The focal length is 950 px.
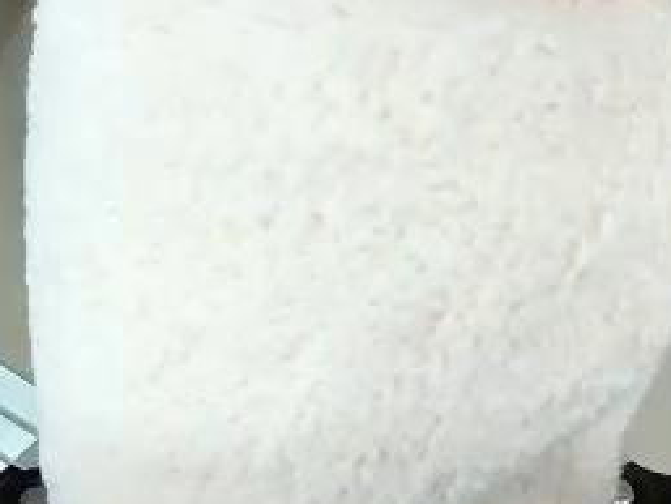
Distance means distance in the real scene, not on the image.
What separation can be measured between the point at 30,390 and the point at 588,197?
448 mm

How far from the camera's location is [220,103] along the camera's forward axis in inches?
3.14

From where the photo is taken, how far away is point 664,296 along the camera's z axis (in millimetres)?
87

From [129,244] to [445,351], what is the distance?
0.029m

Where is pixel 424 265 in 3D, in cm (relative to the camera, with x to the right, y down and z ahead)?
(0.8, 0.1, 8.1)

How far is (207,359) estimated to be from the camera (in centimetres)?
8.4

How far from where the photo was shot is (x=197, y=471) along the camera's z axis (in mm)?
86

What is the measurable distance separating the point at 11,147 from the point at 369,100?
0.716 feet

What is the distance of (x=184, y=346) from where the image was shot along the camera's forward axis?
0.274ft

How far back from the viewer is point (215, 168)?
0.081 metres

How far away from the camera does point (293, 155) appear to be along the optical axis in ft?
0.261

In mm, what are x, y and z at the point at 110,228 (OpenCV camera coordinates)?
(-20, -2, 83)

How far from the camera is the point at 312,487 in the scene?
0.086 meters

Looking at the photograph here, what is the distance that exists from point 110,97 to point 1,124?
20.5 centimetres

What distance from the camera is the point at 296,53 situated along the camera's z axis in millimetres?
79

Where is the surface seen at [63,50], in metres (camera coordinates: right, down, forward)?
(-0.025, -0.018, 0.084)
